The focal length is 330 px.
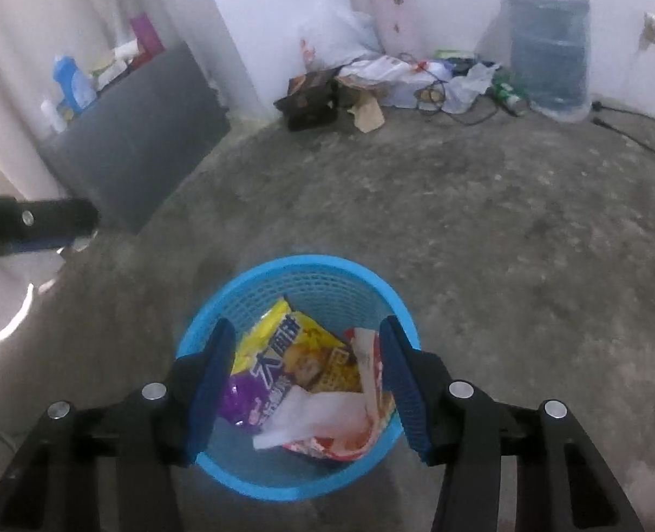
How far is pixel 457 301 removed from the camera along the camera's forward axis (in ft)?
1.62

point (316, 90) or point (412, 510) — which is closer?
point (412, 510)

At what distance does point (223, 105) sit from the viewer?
3.616 feet

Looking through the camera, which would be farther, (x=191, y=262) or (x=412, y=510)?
(x=191, y=262)

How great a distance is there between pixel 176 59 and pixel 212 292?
0.75m

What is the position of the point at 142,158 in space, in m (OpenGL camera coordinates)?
(-0.539, 0.310, -0.833)

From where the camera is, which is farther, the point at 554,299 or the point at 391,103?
the point at 391,103

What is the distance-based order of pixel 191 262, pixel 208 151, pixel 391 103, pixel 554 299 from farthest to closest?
pixel 208 151 → pixel 391 103 → pixel 191 262 → pixel 554 299

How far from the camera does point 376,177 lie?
2.372 ft

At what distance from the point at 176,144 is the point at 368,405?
3.119 ft

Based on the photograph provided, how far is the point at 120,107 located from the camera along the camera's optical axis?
28.30 inches

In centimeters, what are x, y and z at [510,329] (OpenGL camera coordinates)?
(27.2, -9.8, -44.0)

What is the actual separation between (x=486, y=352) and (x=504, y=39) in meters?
0.93

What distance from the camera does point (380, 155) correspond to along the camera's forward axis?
77.0 cm

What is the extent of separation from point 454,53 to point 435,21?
126 mm

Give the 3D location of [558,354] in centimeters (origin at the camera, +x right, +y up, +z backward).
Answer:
(33.6, -13.2, -39.0)

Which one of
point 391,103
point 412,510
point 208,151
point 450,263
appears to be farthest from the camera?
point 208,151

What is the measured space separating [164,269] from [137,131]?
0.42 meters

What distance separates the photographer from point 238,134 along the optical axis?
3.512ft

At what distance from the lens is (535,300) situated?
450mm

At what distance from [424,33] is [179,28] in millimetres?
870

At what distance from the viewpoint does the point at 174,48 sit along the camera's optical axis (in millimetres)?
792

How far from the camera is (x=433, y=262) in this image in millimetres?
550
